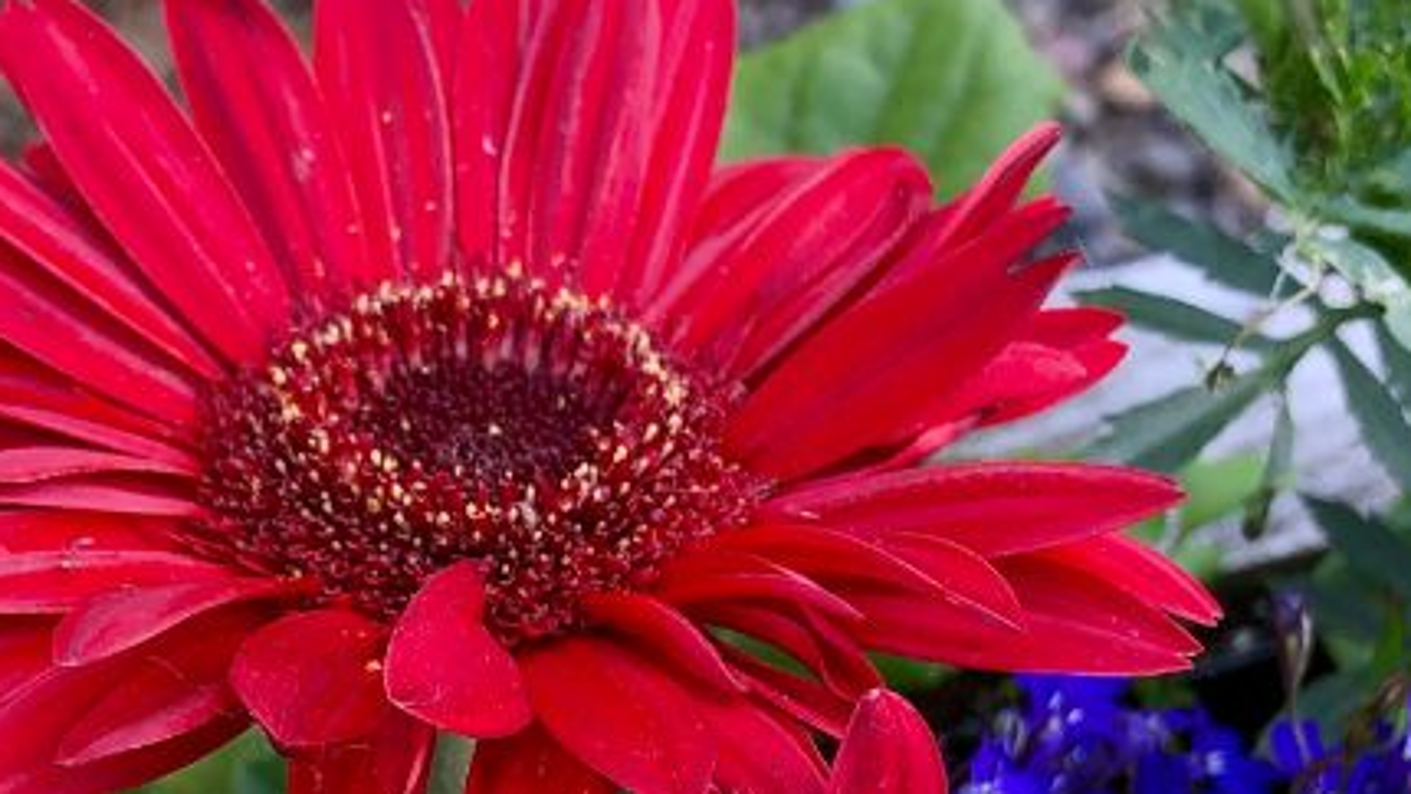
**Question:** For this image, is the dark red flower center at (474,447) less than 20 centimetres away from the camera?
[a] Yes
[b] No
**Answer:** b

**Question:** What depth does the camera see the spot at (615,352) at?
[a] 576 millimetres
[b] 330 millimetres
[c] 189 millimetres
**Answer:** b

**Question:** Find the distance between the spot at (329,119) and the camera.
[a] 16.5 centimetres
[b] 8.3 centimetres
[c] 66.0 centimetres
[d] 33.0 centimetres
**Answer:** d

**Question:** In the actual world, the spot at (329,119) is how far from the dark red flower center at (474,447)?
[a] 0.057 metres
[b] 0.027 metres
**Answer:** b

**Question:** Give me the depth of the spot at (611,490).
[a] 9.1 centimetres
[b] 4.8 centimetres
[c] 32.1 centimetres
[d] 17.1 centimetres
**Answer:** c

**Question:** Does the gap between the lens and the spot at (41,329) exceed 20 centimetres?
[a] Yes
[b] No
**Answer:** a

